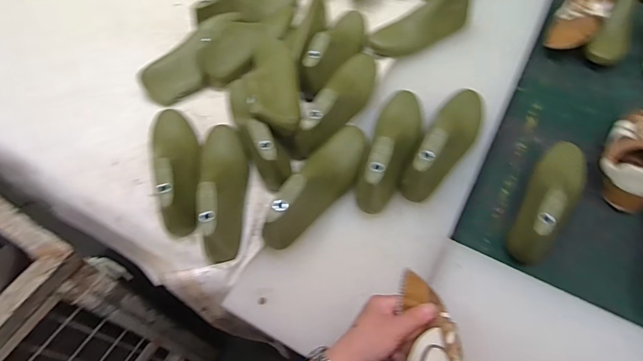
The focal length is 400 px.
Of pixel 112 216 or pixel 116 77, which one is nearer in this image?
pixel 112 216

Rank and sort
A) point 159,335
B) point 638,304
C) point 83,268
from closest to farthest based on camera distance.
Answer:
1. point 83,268
2. point 638,304
3. point 159,335

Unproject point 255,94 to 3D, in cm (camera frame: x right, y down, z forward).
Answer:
(-10.4, -13.7, 62.6)

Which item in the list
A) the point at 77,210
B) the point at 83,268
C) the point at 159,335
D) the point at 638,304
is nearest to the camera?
the point at 83,268

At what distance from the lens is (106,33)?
3.015 ft

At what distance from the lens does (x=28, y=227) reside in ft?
1.685

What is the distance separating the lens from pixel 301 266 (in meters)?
0.596

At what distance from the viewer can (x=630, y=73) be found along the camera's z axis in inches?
32.88

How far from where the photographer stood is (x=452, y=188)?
2.059 ft

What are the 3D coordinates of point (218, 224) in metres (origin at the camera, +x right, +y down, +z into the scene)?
(-0.144, 0.062, 0.550)

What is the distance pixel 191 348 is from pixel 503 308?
73.7cm

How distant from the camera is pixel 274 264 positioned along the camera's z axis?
590 millimetres

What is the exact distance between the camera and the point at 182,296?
1.855 feet

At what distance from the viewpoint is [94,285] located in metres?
0.554

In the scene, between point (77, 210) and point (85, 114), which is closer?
point (77, 210)

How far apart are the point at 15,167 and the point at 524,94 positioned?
98.3 centimetres

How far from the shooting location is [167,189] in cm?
56.6

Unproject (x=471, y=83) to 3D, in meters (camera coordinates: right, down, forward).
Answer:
(0.304, -0.195, 0.800)

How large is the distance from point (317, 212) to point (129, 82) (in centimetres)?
51.9

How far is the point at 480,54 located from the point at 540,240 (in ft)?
1.390

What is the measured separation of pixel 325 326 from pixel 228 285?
0.496ft

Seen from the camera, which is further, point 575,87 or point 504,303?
point 575,87

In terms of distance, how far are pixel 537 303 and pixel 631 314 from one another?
6.03 inches
